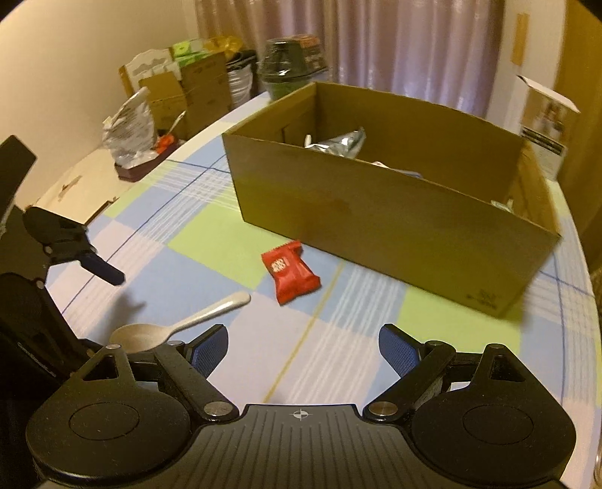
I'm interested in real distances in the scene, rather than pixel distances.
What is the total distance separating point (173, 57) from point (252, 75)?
0.453 meters

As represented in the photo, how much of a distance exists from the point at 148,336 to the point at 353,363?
0.195 m

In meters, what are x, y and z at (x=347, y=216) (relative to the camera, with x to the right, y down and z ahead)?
(0.055, -0.045, 0.254)

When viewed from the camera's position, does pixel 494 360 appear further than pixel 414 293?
No

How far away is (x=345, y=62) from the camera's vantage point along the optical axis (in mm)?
1171

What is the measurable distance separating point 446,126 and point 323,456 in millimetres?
387

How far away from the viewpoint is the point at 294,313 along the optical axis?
0.267 m

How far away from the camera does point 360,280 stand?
28.3 cm

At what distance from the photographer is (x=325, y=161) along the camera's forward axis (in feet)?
0.733

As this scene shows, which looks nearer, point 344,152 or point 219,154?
point 344,152

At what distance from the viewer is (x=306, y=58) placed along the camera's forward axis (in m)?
0.483

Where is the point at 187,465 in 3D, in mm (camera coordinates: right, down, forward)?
(-18, 37, 42)

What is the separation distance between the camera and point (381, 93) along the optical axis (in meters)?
0.318

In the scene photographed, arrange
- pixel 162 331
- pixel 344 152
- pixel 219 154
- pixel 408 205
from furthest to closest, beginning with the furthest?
pixel 219 154 → pixel 344 152 → pixel 162 331 → pixel 408 205

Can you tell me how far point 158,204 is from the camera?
0.398m

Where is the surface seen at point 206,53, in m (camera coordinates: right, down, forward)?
(-0.365, -0.961, 0.999)

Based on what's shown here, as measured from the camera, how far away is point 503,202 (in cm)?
31.1

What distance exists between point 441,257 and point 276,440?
0.223 metres

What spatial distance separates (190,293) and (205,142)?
354 mm

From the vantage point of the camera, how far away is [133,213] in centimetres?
39.3

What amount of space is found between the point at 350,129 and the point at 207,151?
26.2 centimetres

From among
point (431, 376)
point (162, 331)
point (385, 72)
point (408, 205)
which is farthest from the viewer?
point (385, 72)
